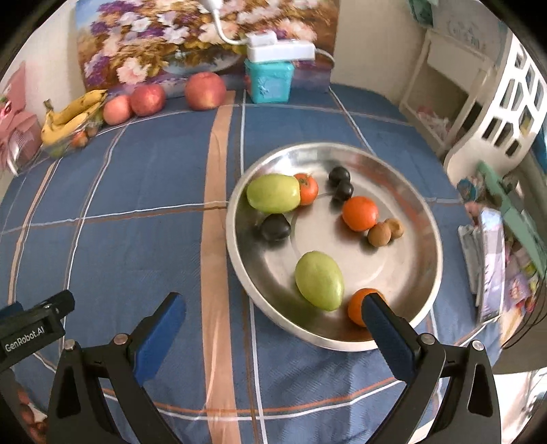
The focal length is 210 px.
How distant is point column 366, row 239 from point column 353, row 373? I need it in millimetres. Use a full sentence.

As the crow flies, point column 353, row 373 to point column 366, row 239 is 139 millimetres.

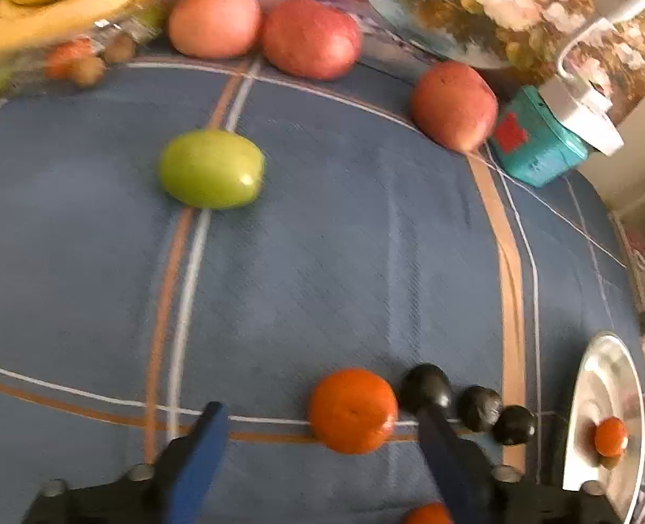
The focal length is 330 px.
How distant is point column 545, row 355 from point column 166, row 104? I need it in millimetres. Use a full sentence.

As the crow flies, point column 166, row 104 to point column 545, row 355 is 316 millimetres.

